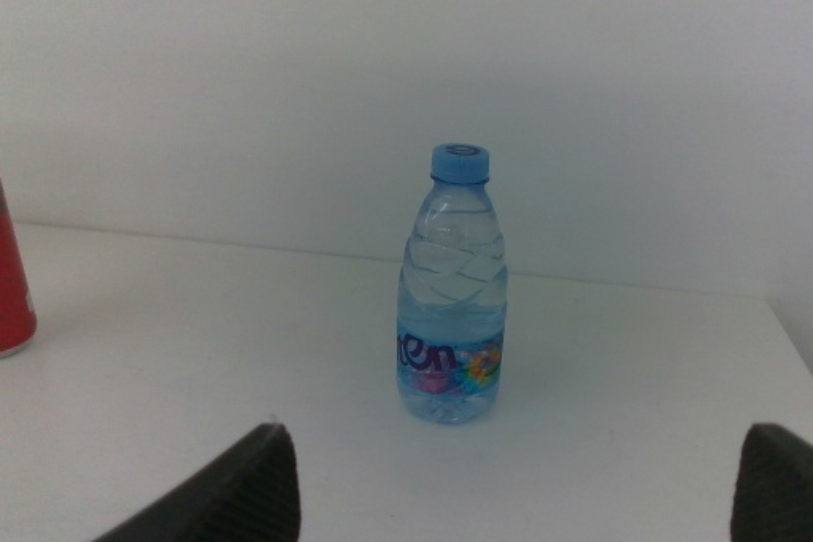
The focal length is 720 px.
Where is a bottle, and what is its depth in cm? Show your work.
Location: (453, 280)
Endpoints: (446, 423), (459, 145)
Apparent size = sqrt((459 - 446)**2 + (423 - 145)**2) = 278 px
True size ~ 16.5 cm
Depth = focal length * true size / apparent size = 720 * 16.5 / 278 = 42.7 cm
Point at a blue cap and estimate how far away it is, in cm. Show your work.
Location: (459, 161)
Endpoints: (432, 163), (488, 163)
Apparent size = 488 - 432 = 56 px
True size ~ 3.0 cm
Depth = focal length * true size / apparent size = 720 * 3.0 / 56 = 38.6 cm
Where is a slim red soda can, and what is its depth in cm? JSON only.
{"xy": [0, 299], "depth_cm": 45.9}
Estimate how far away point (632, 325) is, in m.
0.60
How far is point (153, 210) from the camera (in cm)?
67.7
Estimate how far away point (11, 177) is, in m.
0.68
